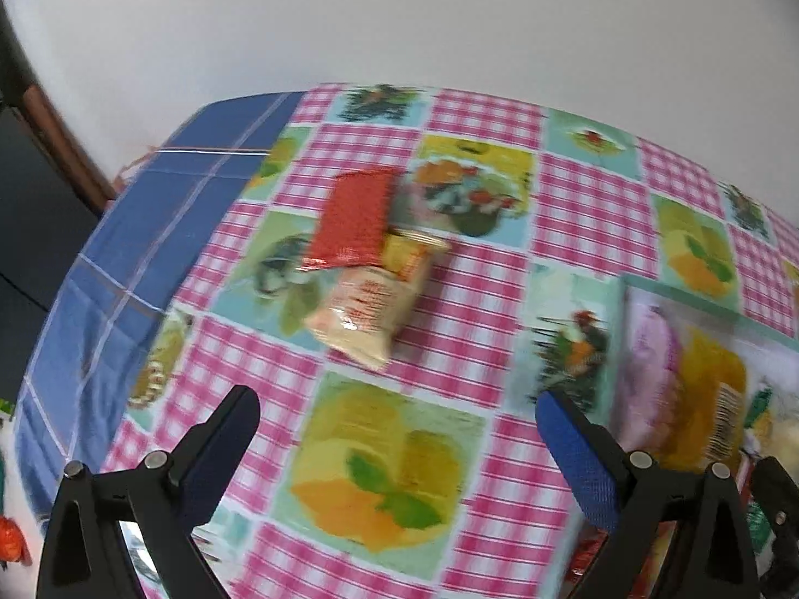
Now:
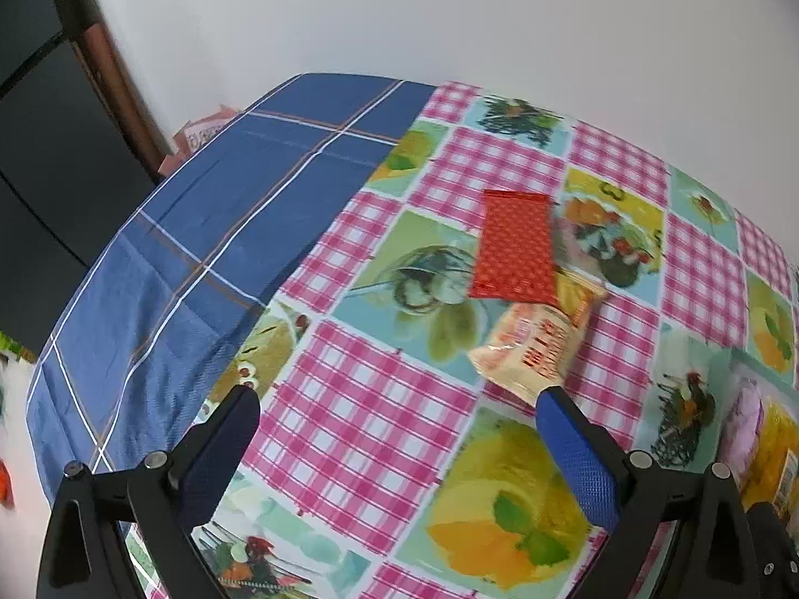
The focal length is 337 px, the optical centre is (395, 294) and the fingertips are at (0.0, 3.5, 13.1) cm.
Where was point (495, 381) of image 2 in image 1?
[334, 346]
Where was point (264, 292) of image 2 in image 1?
[164, 303]
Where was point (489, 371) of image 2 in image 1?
[325, 336]
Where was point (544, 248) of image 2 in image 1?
[377, 215]
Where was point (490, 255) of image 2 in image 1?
[323, 233]
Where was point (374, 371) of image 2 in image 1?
[240, 351]
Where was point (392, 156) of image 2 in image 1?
[263, 166]
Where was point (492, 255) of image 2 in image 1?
[325, 232]
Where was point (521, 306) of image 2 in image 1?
[347, 272]
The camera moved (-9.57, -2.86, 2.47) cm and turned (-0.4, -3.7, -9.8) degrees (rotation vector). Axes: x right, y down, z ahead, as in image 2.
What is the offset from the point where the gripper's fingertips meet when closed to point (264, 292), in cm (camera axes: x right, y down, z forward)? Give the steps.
Same point in image 1: (164, 303)
Lens distortion: too large to triangulate
Estimated depth ~ 25.9 cm
Right of the camera ~ -10.7 cm
Down from the camera ~ -0.1 cm
Offset = (right, down, depth) - fingertips = (-10.7, -0.1, 25.9) - (0.0, 3.5, 13.1) = (-10.7, -3.6, 12.8) cm
Between the fingers? no
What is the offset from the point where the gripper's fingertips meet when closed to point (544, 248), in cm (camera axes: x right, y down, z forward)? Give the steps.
Same point in image 1: (377, 215)
Lens distortion: too large to triangulate
Estimated depth ~ 22.3 cm
Right of the camera ~ 10.7 cm
Down from the camera ~ -3.3 cm
Offset = (right, down, depth) - fingertips = (10.7, -3.3, 22.3) - (0.0, 3.5, 13.1) = (10.7, -6.8, 9.2) cm
Between the fingers? no
